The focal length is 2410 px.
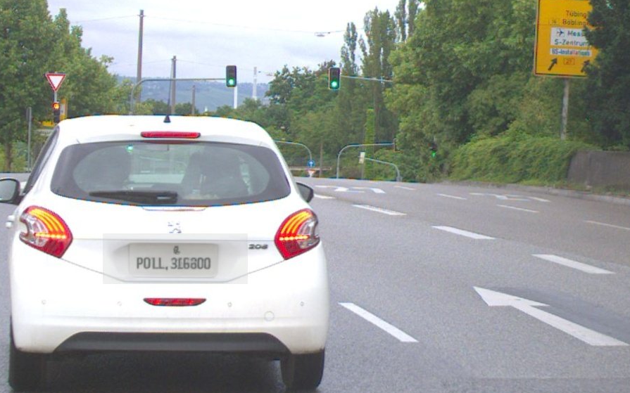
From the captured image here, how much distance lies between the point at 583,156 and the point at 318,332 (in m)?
43.1

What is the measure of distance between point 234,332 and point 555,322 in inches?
256

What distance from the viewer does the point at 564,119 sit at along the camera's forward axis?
221 feet

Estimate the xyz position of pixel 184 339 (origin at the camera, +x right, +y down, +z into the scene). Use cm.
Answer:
(-64, 69, 1175)

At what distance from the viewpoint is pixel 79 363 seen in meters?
11.7

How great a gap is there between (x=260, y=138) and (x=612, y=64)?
4800 centimetres

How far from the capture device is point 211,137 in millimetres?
12479

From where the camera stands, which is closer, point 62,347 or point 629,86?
point 62,347

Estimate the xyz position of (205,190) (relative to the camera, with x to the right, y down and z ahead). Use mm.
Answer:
(-540, -30, 11976)

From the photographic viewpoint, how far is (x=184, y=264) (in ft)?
38.7

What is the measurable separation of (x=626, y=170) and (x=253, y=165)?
1541 inches

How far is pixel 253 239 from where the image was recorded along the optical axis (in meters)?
11.9

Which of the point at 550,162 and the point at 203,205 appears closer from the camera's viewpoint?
the point at 203,205

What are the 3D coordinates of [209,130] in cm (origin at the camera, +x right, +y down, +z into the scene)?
(-57, -36, 1311)

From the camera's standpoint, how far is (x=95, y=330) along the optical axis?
38.5 ft

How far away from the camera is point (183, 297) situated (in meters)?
11.8

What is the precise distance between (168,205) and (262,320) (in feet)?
2.38

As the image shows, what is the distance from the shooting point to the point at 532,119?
244 feet

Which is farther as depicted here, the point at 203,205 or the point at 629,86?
the point at 629,86

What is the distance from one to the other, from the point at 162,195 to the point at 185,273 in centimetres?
39

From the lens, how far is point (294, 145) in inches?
505
